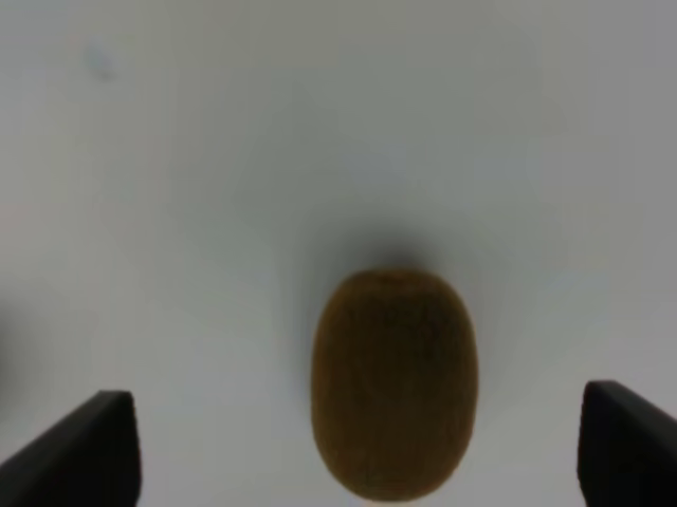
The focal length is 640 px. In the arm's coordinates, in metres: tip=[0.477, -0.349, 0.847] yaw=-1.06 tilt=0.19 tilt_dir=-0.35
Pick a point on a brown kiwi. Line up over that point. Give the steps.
Brown kiwi: pixel (394, 388)
Where the gripper would land: (304, 259)
Error right in the picture ≈ 0.024 m
Error up in the picture ≈ -0.033 m
Picture right, in the arm's axes = (cos(yaw), sin(yaw)) = (cos(-1.06), sin(-1.06)) = (0.489, -0.872)
Picture up, in the arm's axes = (-sin(yaw), cos(yaw)) = (0.872, 0.489)
Move = error right × picture right + error up × picture up = 0.024 × (0.489, -0.872) + (-0.033) × (0.872, 0.489) = (-0.017, -0.037) m
New position = tip + move = (0.477, -0.349) + (-0.017, -0.037) = (0.460, -0.386) m
Length of the move = √((-0.017)² + (-0.037)²) = 0.041 m
Lined up to begin with (within 0.02 m)? 0.041 ≥ 0.02, so no
